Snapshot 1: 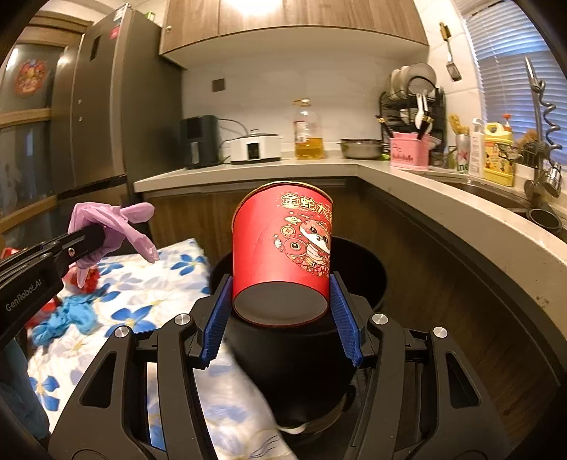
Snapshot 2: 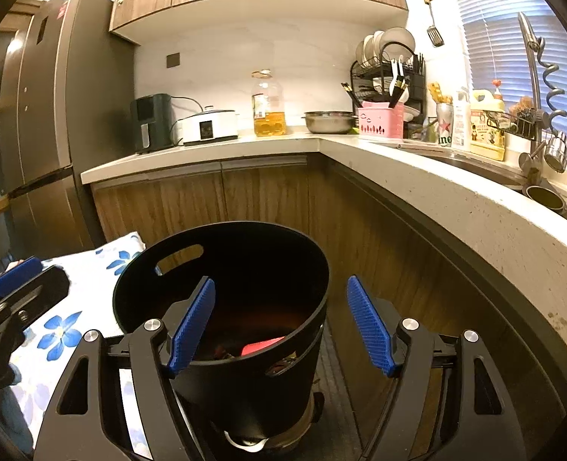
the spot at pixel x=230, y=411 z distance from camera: 6.4 inches
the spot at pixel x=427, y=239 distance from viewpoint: 9.9 inches
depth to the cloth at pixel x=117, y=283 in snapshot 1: 13.4 inches
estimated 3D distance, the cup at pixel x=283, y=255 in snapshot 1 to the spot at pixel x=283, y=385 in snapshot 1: 7.9 inches
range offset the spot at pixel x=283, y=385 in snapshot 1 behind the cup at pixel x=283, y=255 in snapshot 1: 3.8 inches
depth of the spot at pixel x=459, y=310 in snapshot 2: 7.2 inches
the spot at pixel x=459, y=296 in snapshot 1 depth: 9.1 inches
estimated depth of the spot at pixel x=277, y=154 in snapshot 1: 42.0 inches
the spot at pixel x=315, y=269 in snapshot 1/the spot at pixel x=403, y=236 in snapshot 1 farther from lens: the spot at pixel x=403, y=236 in snapshot 1
